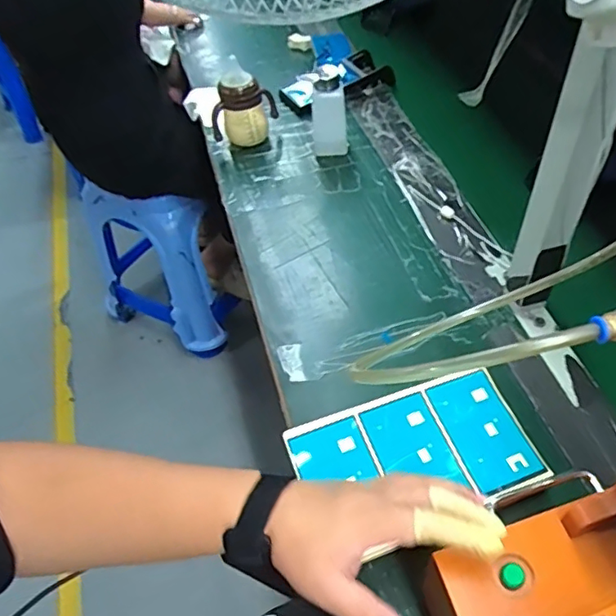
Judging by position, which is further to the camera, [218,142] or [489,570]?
[218,142]

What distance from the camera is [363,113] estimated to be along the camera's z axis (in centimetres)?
105.3

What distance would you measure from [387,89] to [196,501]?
0.94 m

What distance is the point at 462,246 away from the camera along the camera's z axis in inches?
30.94

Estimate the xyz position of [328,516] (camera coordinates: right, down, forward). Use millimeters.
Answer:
(15, 142, 376)

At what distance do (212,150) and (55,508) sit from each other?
2.382ft

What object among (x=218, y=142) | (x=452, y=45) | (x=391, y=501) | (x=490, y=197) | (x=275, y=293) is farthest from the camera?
(x=452, y=45)

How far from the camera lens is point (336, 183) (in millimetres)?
908

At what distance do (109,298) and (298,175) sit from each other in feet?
3.07

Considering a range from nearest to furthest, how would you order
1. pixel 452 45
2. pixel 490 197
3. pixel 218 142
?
pixel 218 142, pixel 490 197, pixel 452 45

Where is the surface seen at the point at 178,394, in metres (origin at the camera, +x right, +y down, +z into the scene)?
(-0.359, 0.246, 1.640)

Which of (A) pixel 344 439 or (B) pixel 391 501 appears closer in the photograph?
(B) pixel 391 501

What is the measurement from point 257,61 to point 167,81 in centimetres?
19.9

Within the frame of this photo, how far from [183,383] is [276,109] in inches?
34.59

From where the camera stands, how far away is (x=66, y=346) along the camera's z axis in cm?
166.7

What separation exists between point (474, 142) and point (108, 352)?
1.17 meters

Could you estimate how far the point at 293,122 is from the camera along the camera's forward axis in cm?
105.1

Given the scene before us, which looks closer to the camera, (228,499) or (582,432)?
(228,499)

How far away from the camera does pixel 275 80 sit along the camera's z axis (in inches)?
51.17

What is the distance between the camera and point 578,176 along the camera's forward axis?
1.744ft

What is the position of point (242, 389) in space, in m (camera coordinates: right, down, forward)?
(-0.180, 0.233, 1.620)

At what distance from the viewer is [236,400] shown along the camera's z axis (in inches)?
63.74

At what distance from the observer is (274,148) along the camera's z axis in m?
0.99
